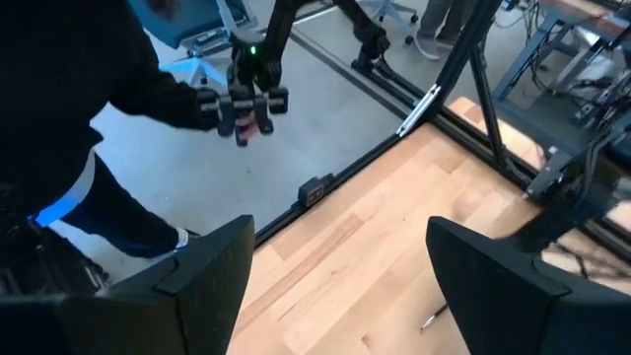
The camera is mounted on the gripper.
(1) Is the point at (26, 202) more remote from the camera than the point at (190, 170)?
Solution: no
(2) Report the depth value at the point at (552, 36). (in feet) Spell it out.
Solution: six feet
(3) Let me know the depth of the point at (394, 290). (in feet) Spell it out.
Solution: two feet
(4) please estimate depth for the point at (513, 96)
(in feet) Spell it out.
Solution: seven feet
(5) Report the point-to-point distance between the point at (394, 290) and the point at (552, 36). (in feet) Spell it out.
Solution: six feet
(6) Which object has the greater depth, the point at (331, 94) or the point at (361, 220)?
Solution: the point at (331, 94)
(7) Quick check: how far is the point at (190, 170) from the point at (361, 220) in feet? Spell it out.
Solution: four feet
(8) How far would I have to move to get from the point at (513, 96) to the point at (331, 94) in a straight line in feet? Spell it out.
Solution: four feet
